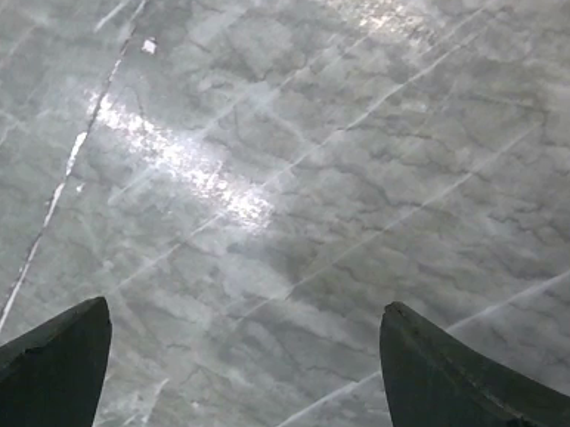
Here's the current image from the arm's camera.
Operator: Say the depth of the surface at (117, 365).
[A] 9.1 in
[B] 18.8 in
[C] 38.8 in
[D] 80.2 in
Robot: A
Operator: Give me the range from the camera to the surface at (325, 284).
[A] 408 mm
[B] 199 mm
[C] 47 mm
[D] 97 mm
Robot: B
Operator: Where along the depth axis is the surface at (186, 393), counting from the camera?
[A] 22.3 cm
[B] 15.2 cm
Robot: A
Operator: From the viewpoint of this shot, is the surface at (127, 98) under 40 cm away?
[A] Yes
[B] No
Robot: A
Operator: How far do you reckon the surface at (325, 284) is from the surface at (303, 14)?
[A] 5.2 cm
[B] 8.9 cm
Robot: B
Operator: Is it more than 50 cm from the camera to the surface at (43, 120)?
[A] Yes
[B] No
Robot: B
